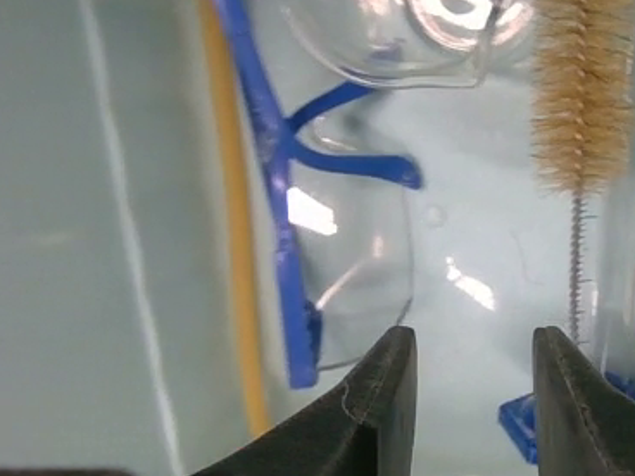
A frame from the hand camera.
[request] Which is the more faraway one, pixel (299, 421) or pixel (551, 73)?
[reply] Pixel (551, 73).
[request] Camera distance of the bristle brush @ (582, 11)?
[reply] 7.1 inches.
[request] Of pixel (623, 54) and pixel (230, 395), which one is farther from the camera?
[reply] Pixel (230, 395).
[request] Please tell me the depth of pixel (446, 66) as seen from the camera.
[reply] 9.2 inches.
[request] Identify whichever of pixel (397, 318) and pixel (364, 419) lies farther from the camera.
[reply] Pixel (397, 318).
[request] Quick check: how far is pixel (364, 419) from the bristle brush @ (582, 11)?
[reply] 5.2 inches.
